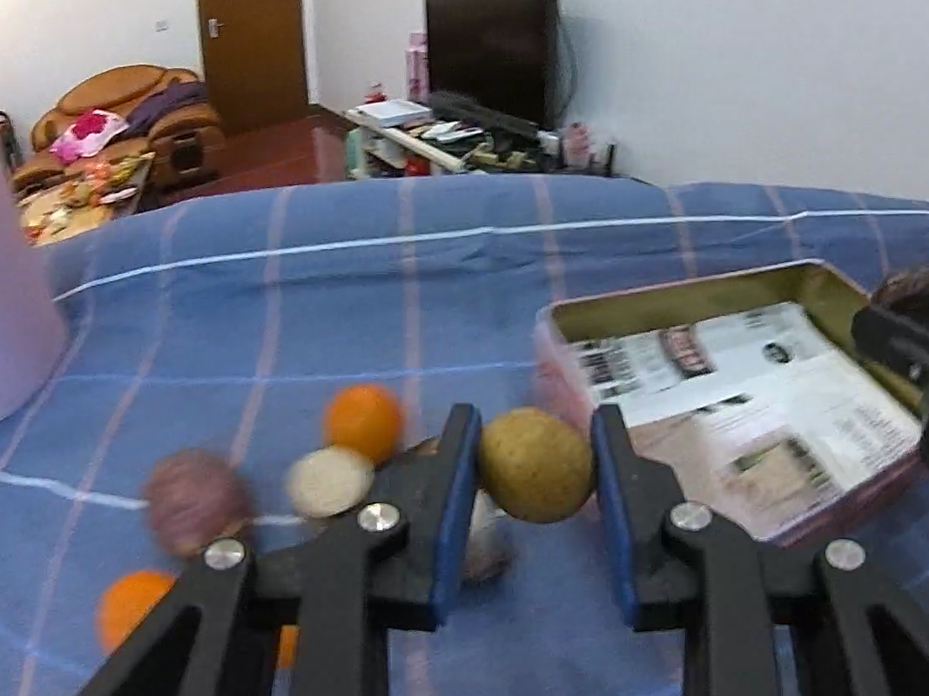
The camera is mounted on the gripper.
The blue checked cloth at pixel (215, 316) and the round yellow-brown fruit at pixel (537, 472) are 27.8 centimetres apart.
Depth comparison of the round yellow-brown fruit and the television: the farther is the television.
For the round yellow-brown fruit, the width is 2.7 centimetres.
The range from the camera to the blue checked cloth is 28.6 centimetres.
